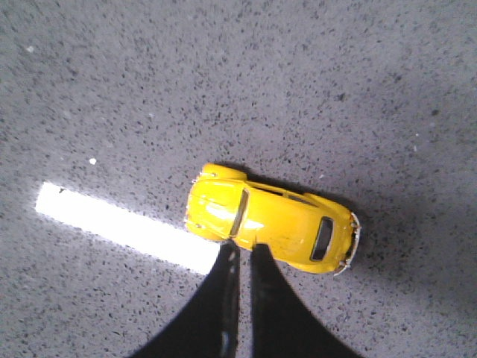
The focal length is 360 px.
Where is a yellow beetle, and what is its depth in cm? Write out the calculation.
Pixel: (310, 233)
Edge pixels: (190, 193), (356, 248)
Apparent size = √((356 − 190)² + (248 − 193)²) = 175 px
Real size ≈ 10.8 cm
Depth = focal length × real size ÷ apparent size = 360 × 10.8 ÷ 175 = 22.2 cm
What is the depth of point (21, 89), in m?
0.266
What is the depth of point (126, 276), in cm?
25.1
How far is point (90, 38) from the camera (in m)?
0.264
